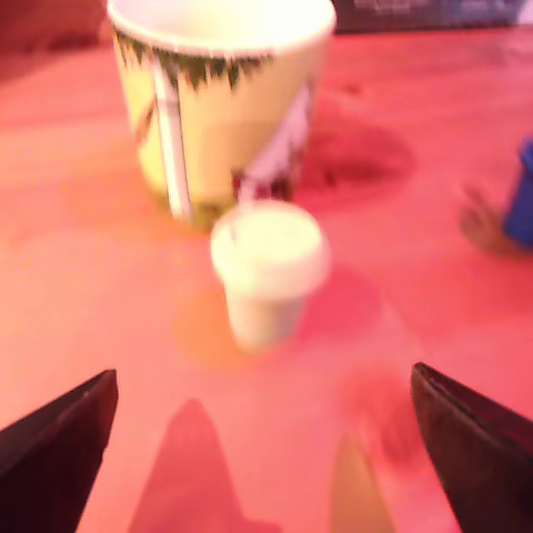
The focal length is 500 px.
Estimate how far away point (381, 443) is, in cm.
15.1
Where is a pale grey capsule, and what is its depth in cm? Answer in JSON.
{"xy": [270, 270], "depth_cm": 14.4}
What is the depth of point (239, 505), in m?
0.14
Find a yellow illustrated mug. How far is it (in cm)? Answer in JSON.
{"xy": [222, 94], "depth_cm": 16.6}
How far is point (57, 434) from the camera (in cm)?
9.8
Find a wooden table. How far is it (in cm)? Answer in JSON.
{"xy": [17, 278], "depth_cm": 19.3}
